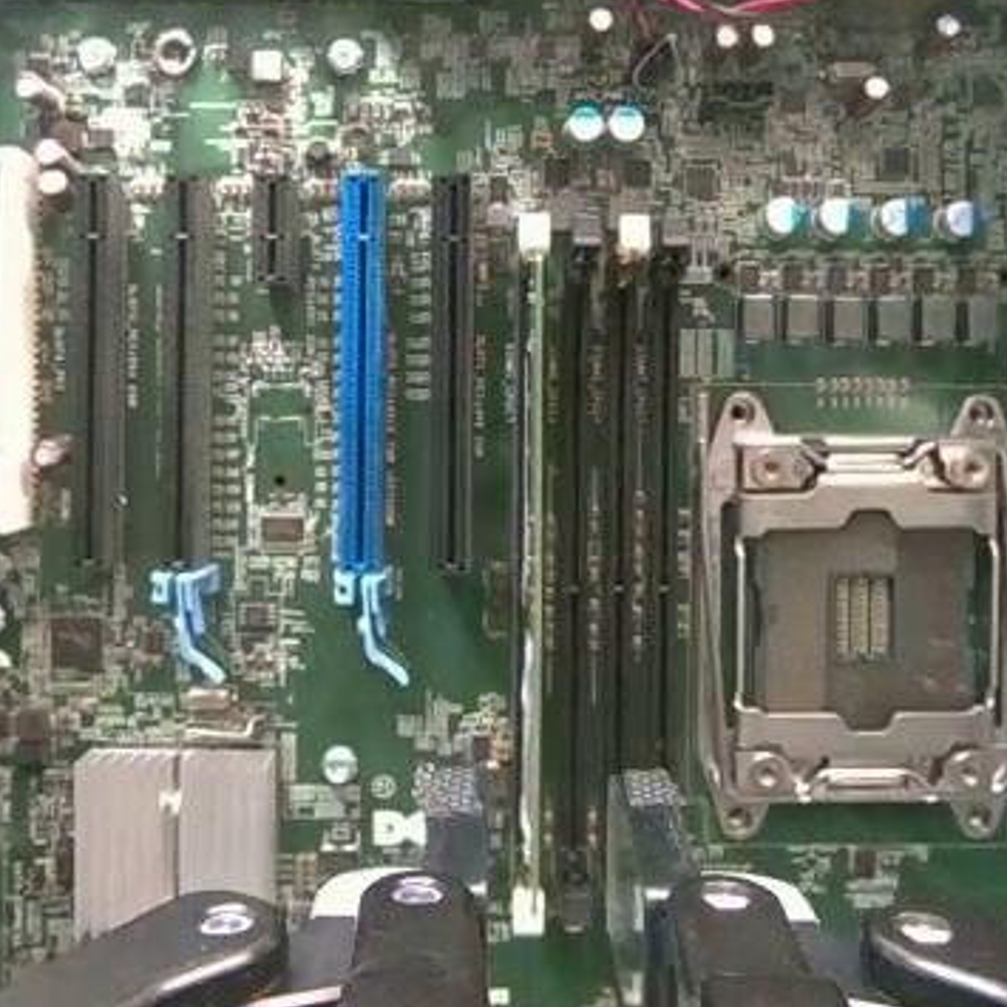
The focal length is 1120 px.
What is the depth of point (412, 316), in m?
0.26
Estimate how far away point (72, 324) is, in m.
0.26
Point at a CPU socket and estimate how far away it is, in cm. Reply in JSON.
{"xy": [866, 622], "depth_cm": 26.1}
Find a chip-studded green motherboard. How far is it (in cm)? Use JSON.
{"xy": [858, 333], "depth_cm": 25.8}
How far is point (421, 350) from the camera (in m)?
0.26
